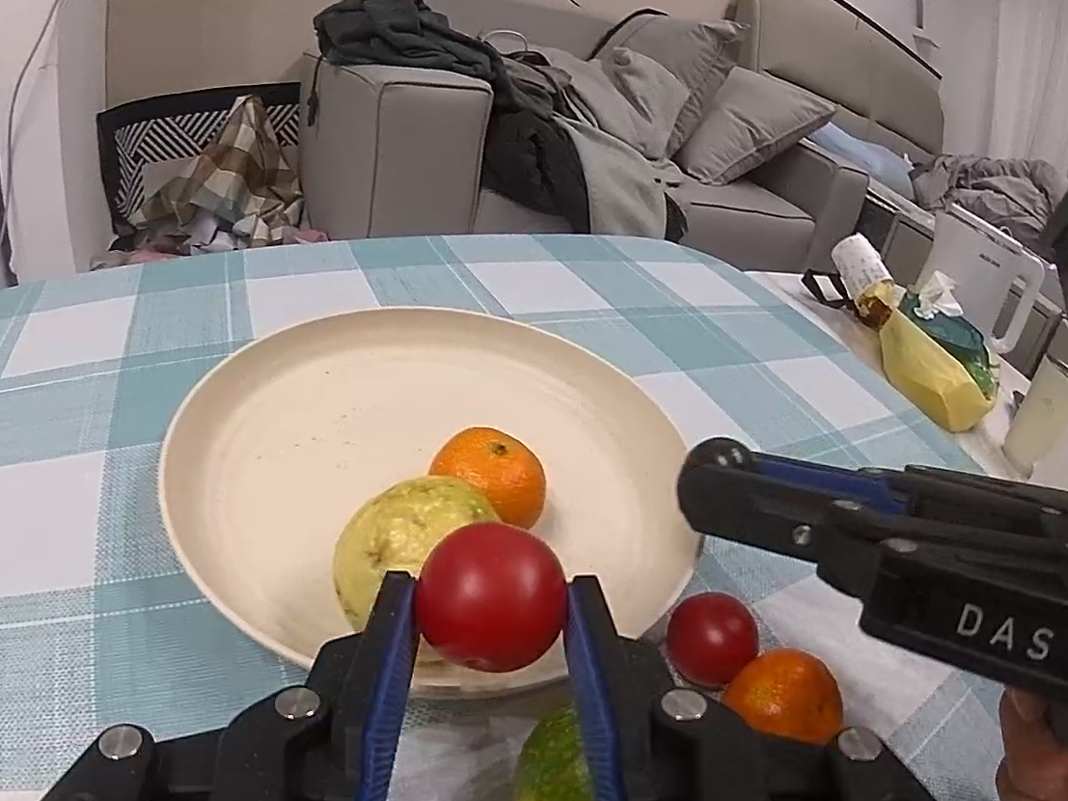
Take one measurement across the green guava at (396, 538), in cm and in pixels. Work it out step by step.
Real size ≈ 4.6 cm
Opposite edges: (334, 588), (468, 482)
Size in the image = √((468 − 334)² + (588 − 482)²) = 171 px
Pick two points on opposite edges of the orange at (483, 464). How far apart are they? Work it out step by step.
Real size ≈ 3.9 cm
Opposite edges: (447, 440), (545, 505)
Size in the image = √((545 − 447)² + (505 − 440)²) = 118 px
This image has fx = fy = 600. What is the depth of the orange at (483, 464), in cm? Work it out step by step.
Depth = focal length × real size ÷ size in the image = 600 × 3.9 ÷ 118 = 19.8 cm
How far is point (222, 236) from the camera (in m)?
1.236
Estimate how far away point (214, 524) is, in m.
0.187
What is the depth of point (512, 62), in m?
0.990
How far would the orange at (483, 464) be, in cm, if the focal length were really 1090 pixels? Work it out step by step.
Depth = focal length × real size ÷ size in the image = 1090 × 3.9 ÷ 118 = 36.0 cm
